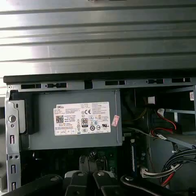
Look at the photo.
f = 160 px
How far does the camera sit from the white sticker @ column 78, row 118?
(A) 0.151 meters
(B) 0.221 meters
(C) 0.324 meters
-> B
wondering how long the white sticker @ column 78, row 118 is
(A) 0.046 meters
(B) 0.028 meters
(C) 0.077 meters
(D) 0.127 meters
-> C
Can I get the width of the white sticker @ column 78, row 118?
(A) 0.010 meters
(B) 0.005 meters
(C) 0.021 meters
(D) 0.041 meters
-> D
